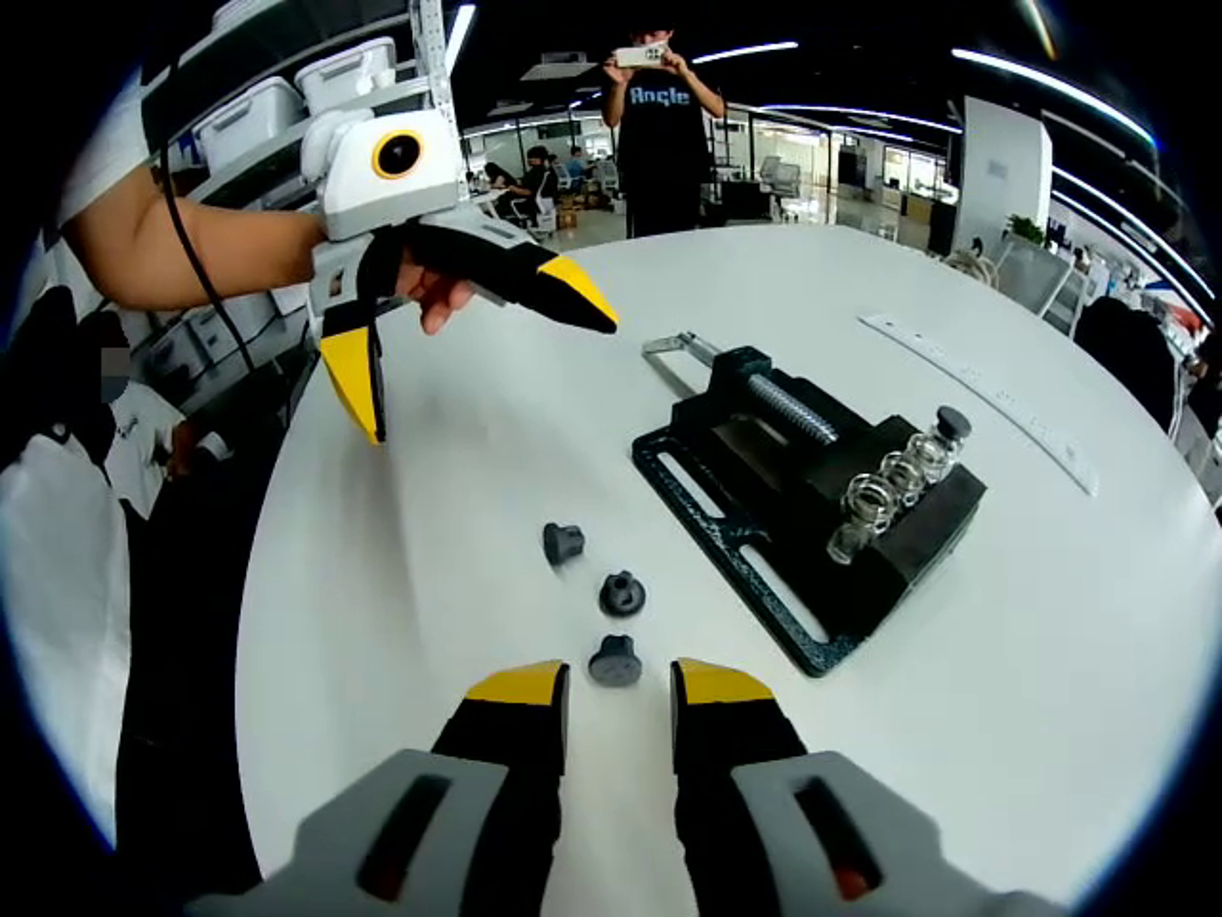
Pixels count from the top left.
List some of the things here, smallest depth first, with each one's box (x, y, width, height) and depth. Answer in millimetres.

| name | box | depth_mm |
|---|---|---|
| small black rubber plug | [938, 405, 34, 36] | 125 |
| small black rubber plug | [588, 634, 55, 54] | 128 |
| small black rubber plug | [600, 571, 45, 46] | 150 |
| small black rubber plug | [542, 522, 42, 43] | 167 |
| office chair | [510, 195, 48, 42] | 3781 |
| office chair | [762, 160, 38, 60] | 3873 |
| office chair | [594, 160, 25, 37] | 4434 |

